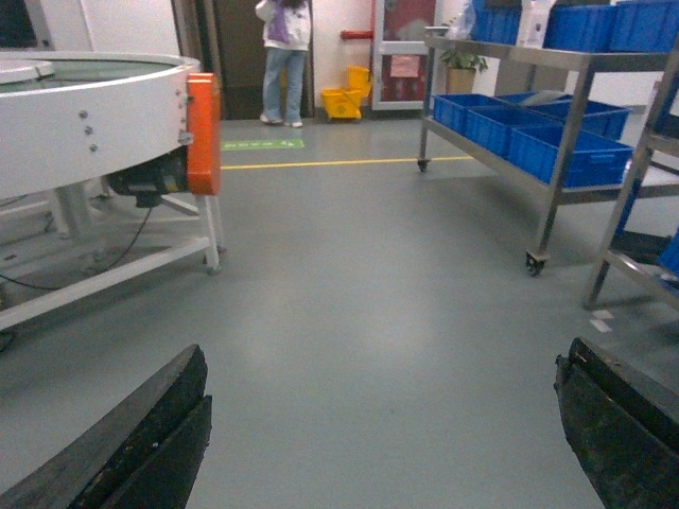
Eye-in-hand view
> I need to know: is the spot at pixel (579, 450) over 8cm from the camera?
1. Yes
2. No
1
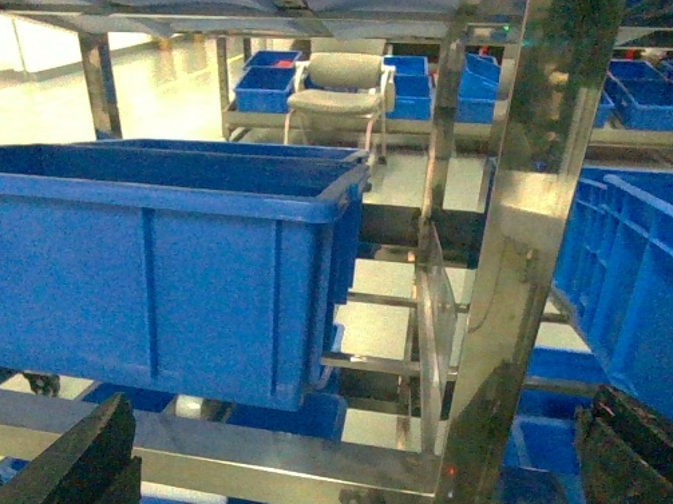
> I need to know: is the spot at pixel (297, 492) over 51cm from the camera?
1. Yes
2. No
2
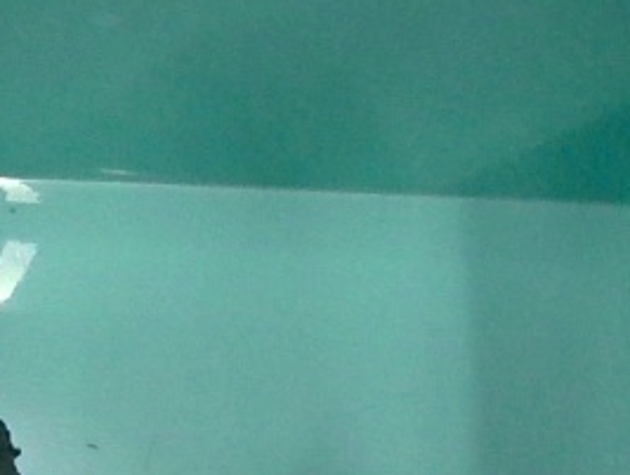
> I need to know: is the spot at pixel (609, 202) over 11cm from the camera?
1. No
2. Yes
2
